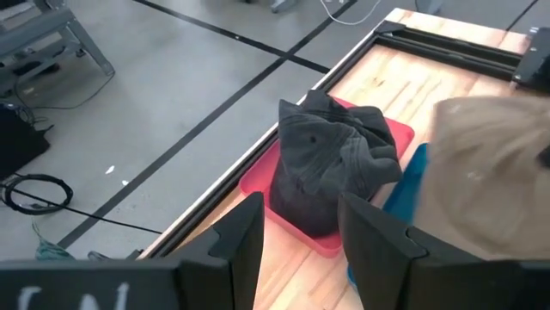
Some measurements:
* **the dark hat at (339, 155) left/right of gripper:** Right.
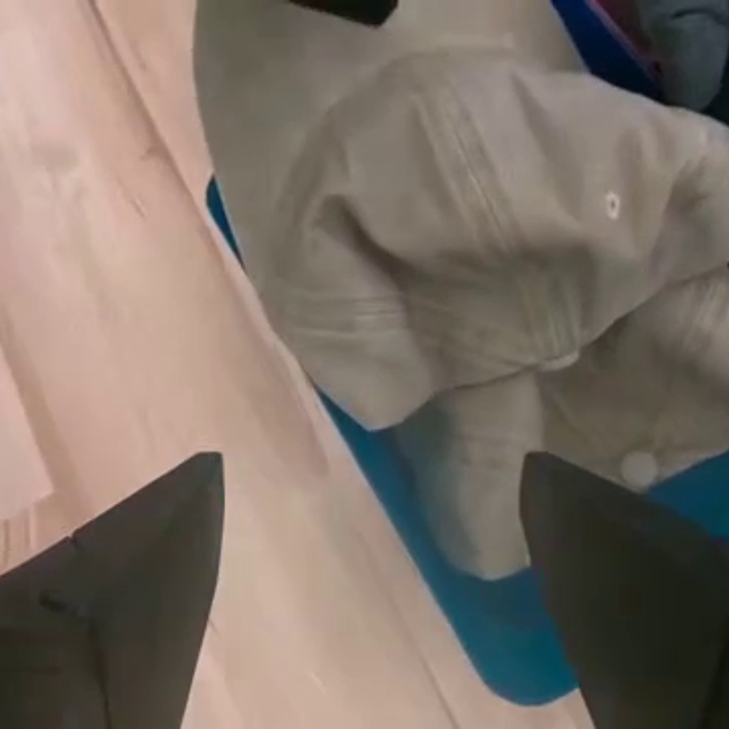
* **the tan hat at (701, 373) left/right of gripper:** Right.
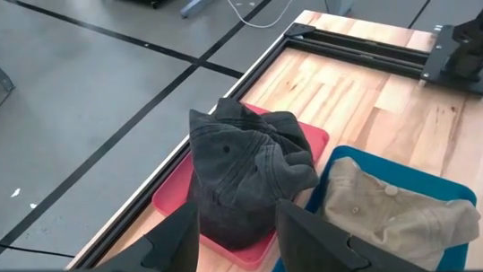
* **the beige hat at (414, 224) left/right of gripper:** Right.
